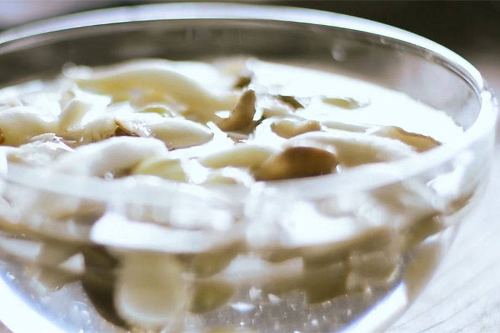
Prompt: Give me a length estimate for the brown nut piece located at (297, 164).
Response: 2 cm

